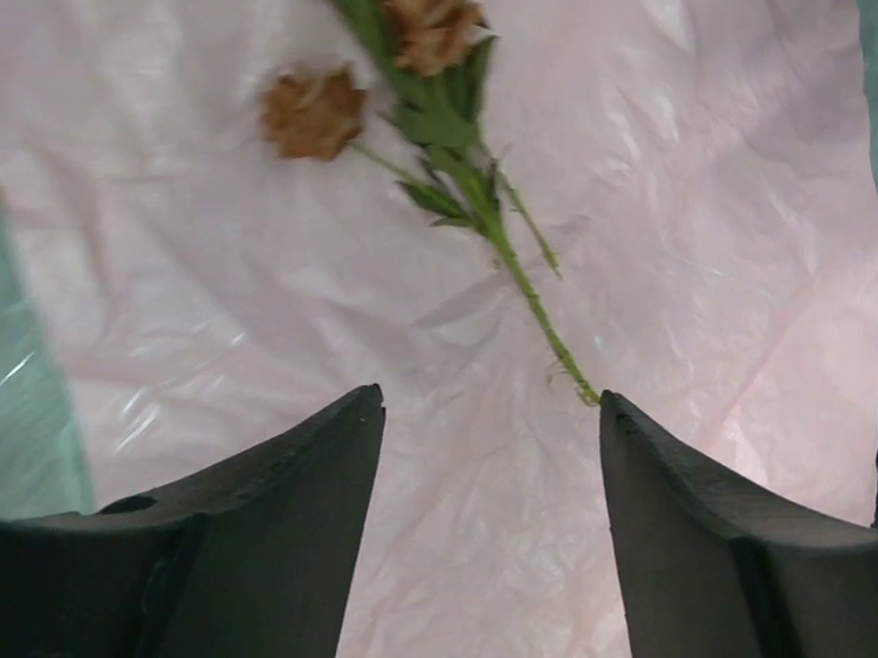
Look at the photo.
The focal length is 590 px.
1. To shove the pink paper at (247,281) toward the middle of the image, which side of it do you press on, right or left?
[1] right [2] left
2
2. Say someone nudges the pink paper at (247,281) straight toward the middle of the picture. Would it slide right or left?
[1] left [2] right
2
